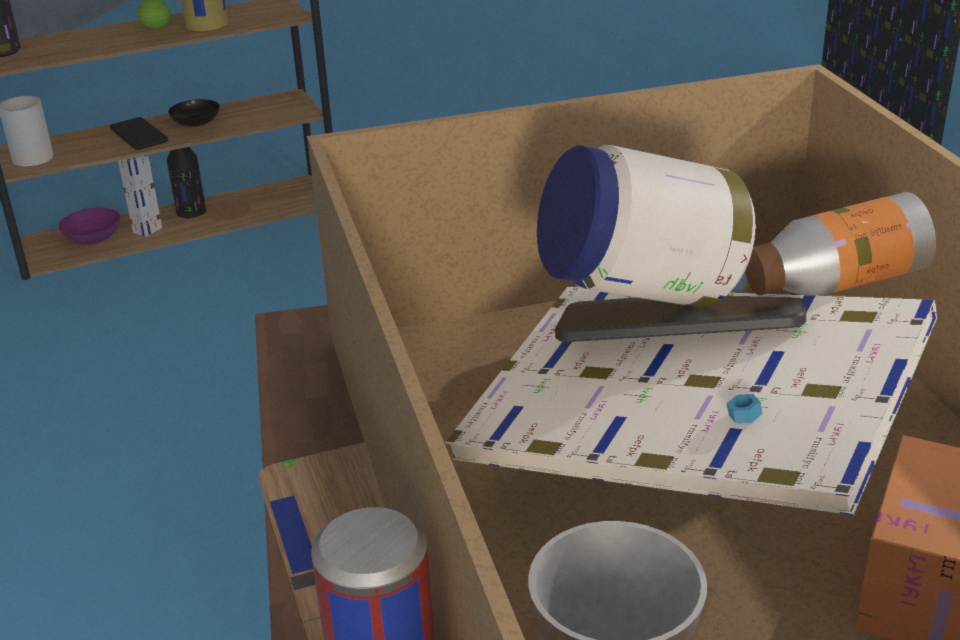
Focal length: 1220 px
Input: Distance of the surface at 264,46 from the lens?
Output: 346.9 cm
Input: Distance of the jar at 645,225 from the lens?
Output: 68.8 cm
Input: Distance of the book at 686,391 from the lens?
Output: 70.7 cm
